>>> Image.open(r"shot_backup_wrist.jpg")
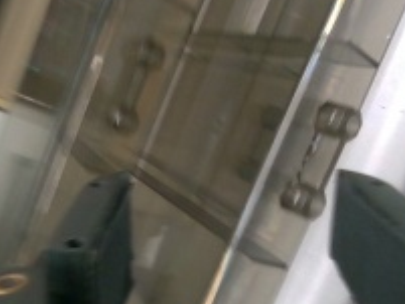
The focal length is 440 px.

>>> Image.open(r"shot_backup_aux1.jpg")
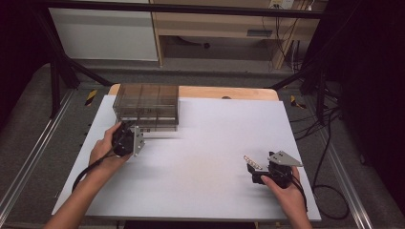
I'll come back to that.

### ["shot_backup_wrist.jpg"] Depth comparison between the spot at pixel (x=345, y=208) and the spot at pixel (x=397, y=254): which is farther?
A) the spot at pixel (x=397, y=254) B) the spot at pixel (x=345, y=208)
B

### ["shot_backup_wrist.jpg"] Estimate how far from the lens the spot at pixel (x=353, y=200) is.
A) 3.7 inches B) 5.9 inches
A

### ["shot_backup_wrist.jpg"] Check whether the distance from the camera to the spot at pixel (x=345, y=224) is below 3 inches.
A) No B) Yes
A

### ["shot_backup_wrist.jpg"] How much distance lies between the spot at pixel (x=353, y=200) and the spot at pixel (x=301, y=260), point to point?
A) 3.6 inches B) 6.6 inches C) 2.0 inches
A

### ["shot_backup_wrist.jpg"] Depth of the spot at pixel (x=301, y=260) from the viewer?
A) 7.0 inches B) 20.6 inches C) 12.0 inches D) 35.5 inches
A

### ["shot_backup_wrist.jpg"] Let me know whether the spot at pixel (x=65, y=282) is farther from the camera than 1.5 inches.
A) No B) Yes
B

